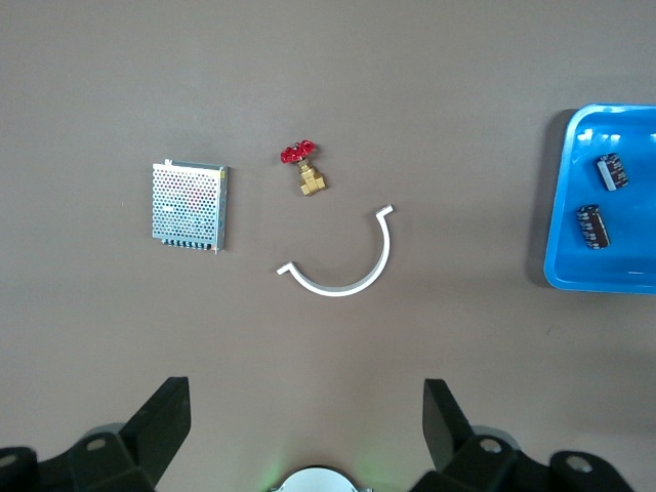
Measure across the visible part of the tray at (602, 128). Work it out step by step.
Physical span ~ 26.8 cm
Opposite edges: (600, 104), (600, 291)
Span in pixels = 291 - 104 = 187 px
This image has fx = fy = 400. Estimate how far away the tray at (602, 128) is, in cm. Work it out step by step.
Depth = focal length * physical span / span in pixels = 400 * 26.8 / 187 = 57.3 cm
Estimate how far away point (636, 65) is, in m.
0.548
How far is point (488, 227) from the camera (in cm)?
60.4
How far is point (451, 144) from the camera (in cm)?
58.0
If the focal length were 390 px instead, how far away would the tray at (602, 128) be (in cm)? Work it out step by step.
Depth = focal length * physical span / span in pixels = 390 * 26.8 / 187 = 55.9 cm
